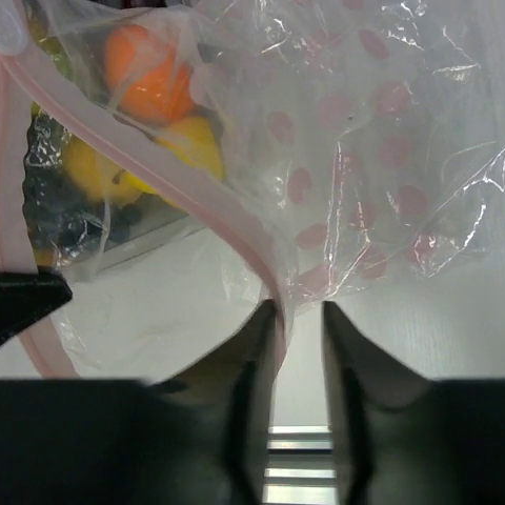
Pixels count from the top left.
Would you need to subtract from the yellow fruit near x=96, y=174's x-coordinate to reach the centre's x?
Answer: no
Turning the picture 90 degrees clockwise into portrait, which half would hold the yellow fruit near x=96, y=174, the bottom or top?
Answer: top
